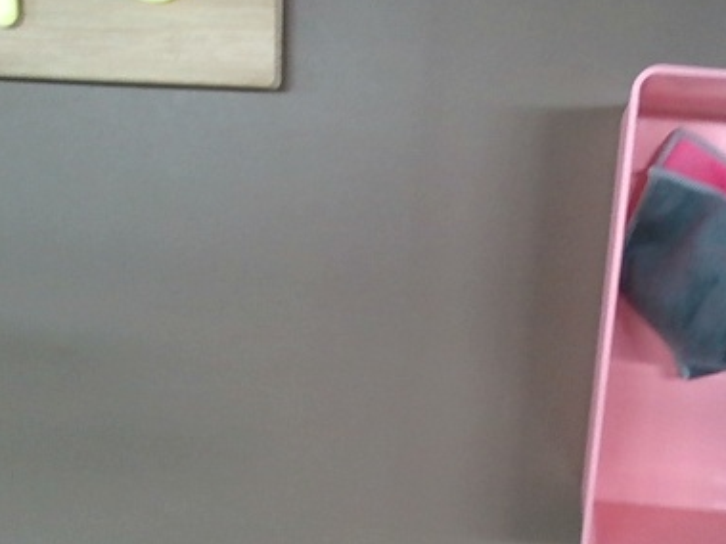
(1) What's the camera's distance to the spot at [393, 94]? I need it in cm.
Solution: 54.8cm
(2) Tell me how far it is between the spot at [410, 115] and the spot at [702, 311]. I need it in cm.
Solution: 24.6cm
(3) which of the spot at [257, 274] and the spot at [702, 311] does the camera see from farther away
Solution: the spot at [257, 274]
